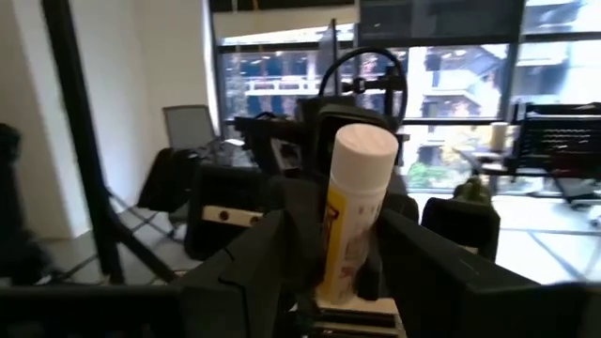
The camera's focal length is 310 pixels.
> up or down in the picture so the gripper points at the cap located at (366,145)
up
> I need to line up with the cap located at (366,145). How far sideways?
right: 0.7 cm
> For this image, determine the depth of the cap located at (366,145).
8.7 cm
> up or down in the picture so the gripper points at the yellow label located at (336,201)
up
